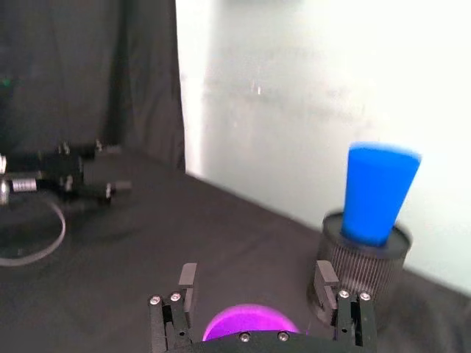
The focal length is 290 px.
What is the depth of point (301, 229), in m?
0.473
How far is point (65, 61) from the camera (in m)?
0.724
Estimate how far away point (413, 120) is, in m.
0.606
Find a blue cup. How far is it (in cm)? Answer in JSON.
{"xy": [381, 172], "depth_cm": 24.6}
